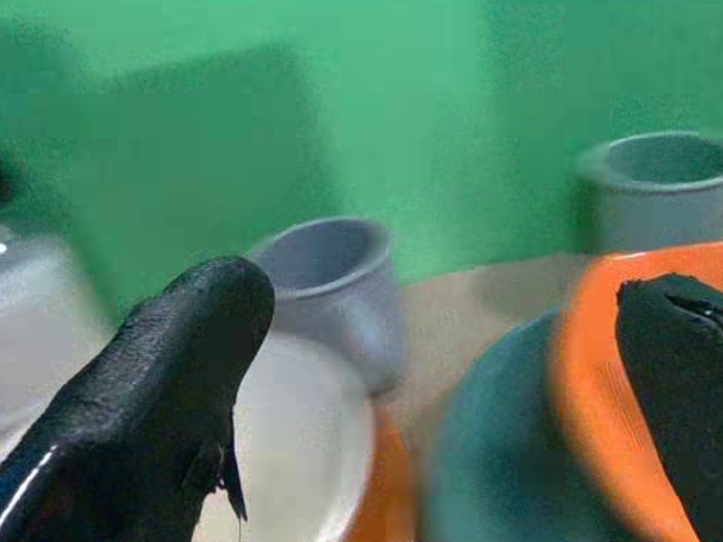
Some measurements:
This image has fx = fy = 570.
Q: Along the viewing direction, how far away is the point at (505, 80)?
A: 0.352 m
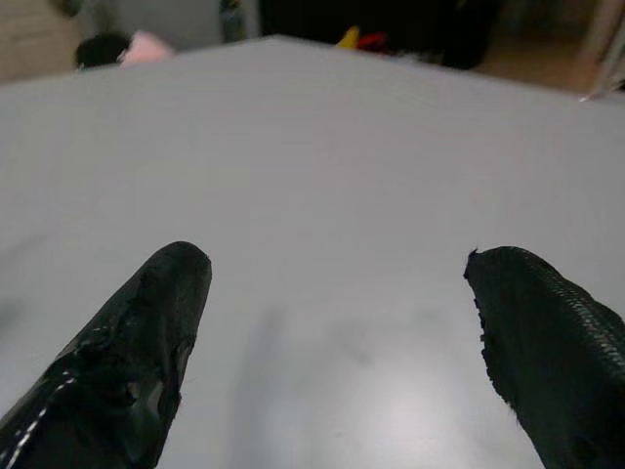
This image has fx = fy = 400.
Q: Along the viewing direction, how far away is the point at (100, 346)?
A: 0.060 m
